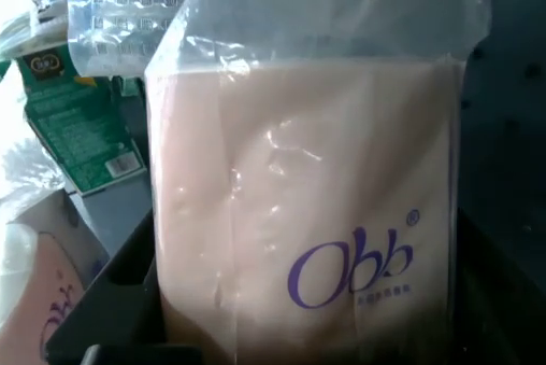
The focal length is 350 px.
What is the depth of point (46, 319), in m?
0.162
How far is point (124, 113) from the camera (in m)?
0.458
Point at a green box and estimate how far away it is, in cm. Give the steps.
Pixel: (74, 118)
Edge pixels: (34, 52), (123, 180)
Apparent size = √((123 - 34)² + (180 - 52)²) = 156 px
Actual size ≈ 19.5 cm
Distance = focal length × actual size / apparent size = 350 × 19.5 / 156 = 43.8 cm
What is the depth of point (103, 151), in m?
0.475
